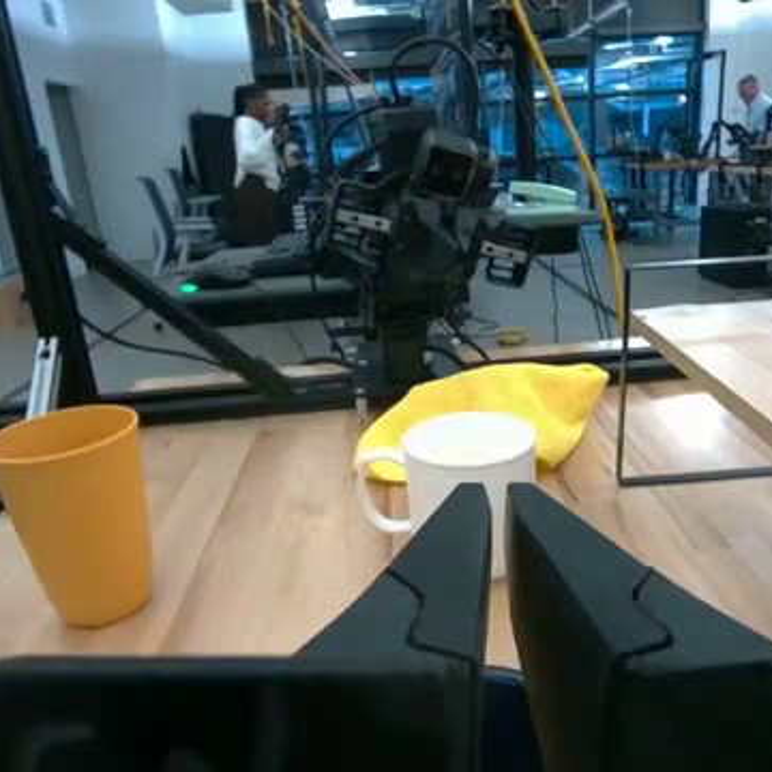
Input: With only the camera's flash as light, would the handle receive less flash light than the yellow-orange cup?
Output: Yes
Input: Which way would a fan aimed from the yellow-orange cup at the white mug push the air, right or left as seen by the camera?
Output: Right
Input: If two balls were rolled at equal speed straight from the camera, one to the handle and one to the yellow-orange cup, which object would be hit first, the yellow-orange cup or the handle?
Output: The yellow-orange cup
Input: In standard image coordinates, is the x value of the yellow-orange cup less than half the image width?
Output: Yes
